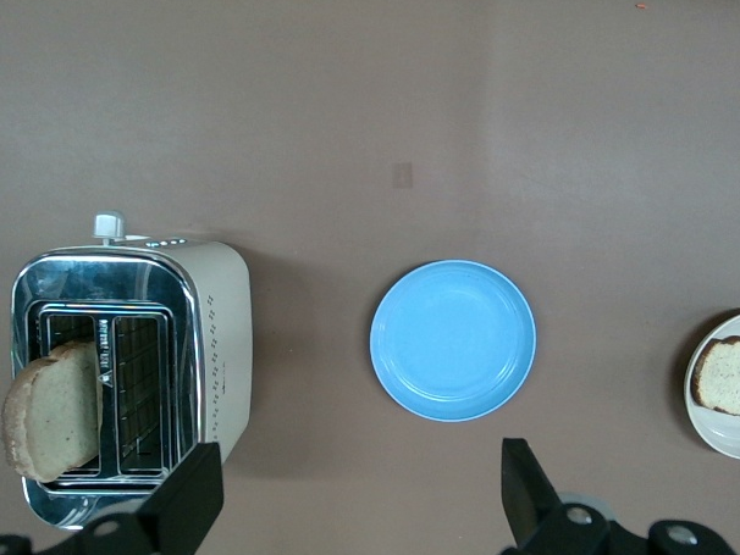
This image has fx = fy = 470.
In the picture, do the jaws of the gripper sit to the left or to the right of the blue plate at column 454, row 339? left
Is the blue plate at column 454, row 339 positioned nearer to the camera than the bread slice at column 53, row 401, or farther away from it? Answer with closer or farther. farther
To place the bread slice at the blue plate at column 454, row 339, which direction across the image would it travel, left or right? right
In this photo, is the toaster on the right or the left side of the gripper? left
